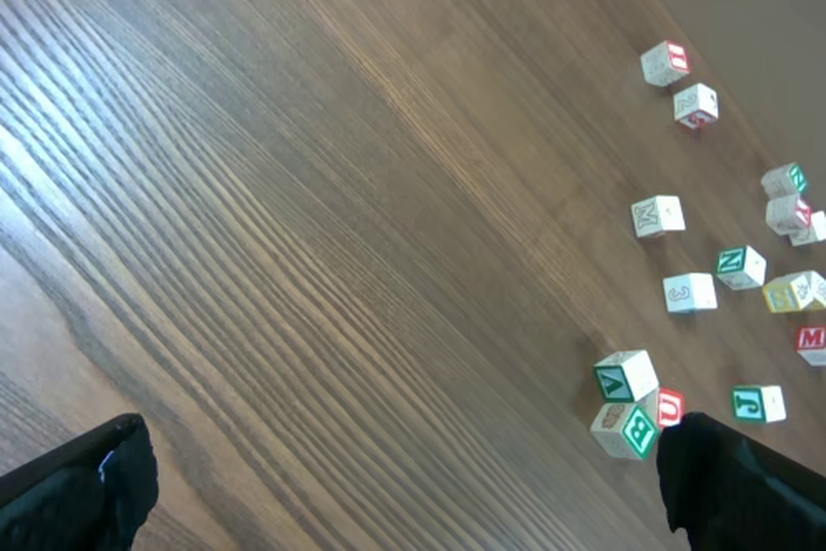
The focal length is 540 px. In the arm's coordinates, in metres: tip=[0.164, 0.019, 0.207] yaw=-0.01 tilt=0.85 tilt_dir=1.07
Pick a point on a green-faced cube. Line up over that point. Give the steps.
Green-faced cube: at (623, 373)
Spot straight below the gripper: (215, 411)
Gap right in the picture ~ 0.277 m
Gap up in the picture ~ 0.028 m
Picture right, in the arm's axes = (cos(yaw), sin(yaw)) = (cos(-0.01), sin(-0.01)) = (1.000, -0.010)
Picture up, in the arm's axes = (-sin(yaw), cos(yaw)) = (0.010, 1.000)
Move = gap right * picture right + gap up * picture up = 0.277 * (1.000, -0.010) + 0.028 * (0.010, 1.000) = (0.277, 0.025) m
Goal = tip + move = (0.164, 0.019) + (0.277, 0.025) = (0.441, 0.044) m
Length of the move = sqrt(0.277**2 + 0.025**2) = 0.278 m
Lined up before the move (within 0.02 m)? 0.278 >= 0.02, so no
